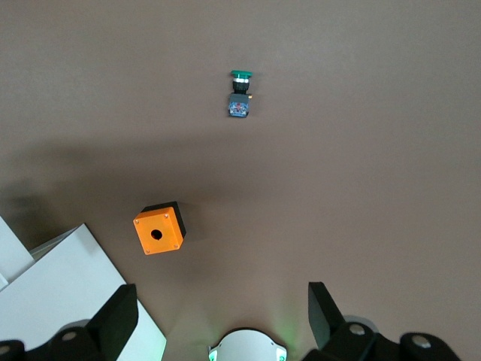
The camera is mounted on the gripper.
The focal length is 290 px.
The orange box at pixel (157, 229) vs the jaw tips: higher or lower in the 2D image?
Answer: The orange box at pixel (157, 229) is higher in the 2D image.
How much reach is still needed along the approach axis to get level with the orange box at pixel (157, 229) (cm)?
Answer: The orange box at pixel (157, 229) is 38.4 centimetres ahead.
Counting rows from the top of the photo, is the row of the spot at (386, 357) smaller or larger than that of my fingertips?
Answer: The row number is larger for the spot at (386, 357).
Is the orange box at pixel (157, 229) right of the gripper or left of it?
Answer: Left!
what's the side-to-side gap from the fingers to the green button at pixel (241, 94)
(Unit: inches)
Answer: 0.5 inches to the right.
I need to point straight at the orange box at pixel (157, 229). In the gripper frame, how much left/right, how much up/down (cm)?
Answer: Aligning the claw with the orange box at pixel (157, 229) in the gripper's own frame takes 14.7 centimetres to the left and 7.5 centimetres down.
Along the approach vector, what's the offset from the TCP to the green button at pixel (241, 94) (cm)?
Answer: About 37.5 centimetres, forward only.
